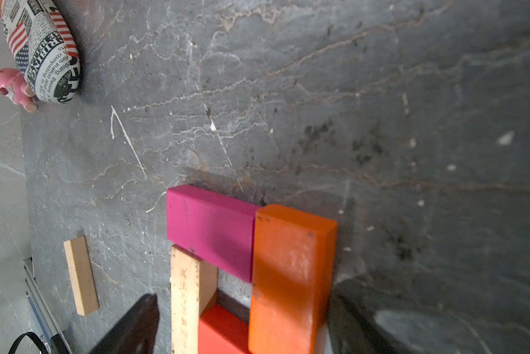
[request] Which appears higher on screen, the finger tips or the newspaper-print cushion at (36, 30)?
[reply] the newspaper-print cushion at (36, 30)
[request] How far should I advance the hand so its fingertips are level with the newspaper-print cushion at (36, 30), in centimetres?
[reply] 18.0 cm
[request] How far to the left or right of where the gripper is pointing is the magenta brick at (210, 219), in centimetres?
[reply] left 1.8 cm
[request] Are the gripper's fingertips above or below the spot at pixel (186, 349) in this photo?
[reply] above
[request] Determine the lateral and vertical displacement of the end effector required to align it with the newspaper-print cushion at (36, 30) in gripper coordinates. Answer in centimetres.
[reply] left 18.9 cm / up 9.4 cm
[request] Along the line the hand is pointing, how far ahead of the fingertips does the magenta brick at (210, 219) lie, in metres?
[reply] 0.030 m
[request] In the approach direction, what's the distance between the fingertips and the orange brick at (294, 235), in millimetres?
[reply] 6 mm
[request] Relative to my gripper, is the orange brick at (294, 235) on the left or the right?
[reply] right
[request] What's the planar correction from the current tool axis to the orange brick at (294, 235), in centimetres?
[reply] right 1.6 cm / up 2.8 cm
